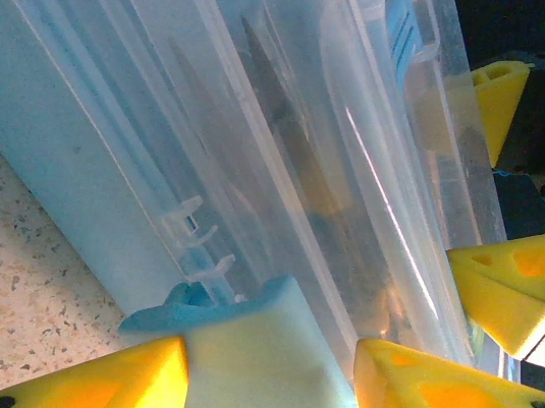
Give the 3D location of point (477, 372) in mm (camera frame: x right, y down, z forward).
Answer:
(37, 31, 71)

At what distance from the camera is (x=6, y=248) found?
133 mm

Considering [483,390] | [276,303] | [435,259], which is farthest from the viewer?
[435,259]

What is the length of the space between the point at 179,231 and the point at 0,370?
0.279 ft

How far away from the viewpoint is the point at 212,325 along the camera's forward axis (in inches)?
3.57

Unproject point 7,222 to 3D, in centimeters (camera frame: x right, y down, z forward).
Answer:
(-9.2, 0.6, 13.4)

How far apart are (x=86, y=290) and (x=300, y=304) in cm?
10.2

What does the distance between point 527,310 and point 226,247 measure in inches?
3.62

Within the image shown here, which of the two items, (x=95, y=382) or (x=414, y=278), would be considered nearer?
(x=95, y=382)

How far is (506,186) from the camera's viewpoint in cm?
65.3

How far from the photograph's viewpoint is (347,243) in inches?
4.12

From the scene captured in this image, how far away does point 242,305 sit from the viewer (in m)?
0.092

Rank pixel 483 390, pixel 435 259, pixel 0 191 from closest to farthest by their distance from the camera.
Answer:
1. pixel 483 390
2. pixel 435 259
3. pixel 0 191

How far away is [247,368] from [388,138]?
64 mm

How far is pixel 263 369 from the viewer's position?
93mm

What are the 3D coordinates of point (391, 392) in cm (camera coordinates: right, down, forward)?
(2.0, 3.2, 6.7)

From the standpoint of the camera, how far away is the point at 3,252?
0.132 meters

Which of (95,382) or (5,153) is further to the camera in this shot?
(5,153)

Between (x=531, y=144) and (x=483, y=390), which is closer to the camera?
(x=483, y=390)

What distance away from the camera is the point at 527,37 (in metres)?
0.649

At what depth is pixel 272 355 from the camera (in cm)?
9.1

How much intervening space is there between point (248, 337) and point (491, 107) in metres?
0.177

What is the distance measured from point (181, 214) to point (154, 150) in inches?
0.68
